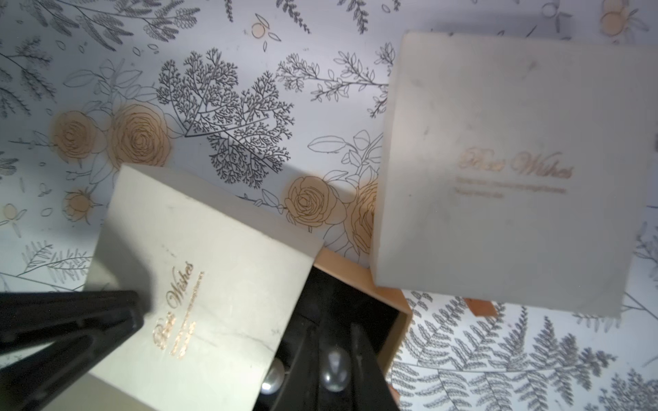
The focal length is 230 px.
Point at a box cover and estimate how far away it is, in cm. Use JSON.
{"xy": [216, 263], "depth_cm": 9.9}
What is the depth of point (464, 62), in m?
0.084
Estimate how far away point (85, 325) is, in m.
0.084
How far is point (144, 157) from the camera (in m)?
0.135
